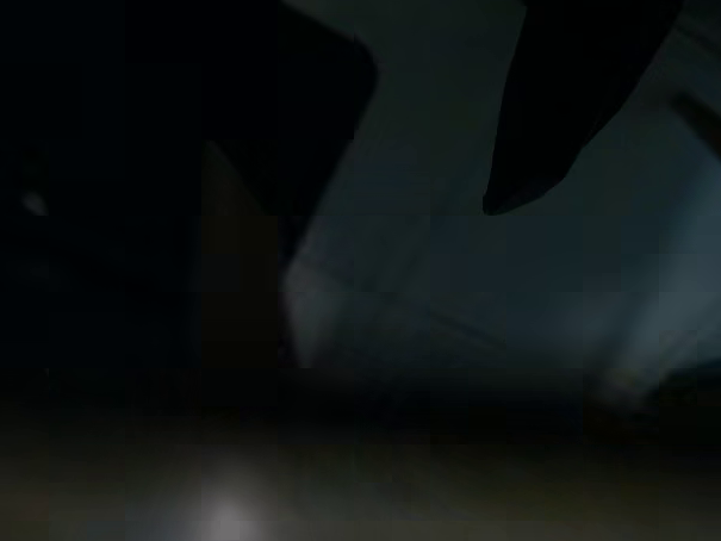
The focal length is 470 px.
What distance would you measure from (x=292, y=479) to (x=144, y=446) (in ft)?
0.10

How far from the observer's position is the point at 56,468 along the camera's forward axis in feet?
0.29

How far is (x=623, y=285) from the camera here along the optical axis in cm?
88.7

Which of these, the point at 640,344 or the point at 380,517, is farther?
the point at 640,344

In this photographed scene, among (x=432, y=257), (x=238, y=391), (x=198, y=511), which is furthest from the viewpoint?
(x=432, y=257)

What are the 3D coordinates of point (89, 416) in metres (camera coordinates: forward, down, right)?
(0.102, 0.032, -0.060)

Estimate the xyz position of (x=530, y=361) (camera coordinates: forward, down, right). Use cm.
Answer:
(96.1, 18.5, 34.6)

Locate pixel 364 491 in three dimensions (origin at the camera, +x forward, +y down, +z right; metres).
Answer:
(0.100, 0.047, 0.001)

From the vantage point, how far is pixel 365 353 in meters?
0.95

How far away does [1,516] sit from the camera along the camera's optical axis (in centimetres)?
8.3

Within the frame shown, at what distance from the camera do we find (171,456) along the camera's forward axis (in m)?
0.09

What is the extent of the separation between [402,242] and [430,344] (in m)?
0.23

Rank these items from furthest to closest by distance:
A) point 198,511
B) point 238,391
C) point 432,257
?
point 432,257, point 238,391, point 198,511

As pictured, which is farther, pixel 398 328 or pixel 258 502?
pixel 398 328

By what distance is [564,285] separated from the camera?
88.5cm

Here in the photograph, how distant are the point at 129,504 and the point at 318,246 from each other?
0.77 metres

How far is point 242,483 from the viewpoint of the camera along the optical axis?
0.09 metres

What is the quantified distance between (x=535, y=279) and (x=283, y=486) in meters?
0.85

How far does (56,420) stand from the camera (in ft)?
0.32

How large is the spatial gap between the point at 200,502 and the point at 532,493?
0.10 m

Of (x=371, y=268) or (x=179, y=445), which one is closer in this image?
(x=179, y=445)

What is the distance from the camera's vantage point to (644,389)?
994 mm

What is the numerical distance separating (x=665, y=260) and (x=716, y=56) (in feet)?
1.11
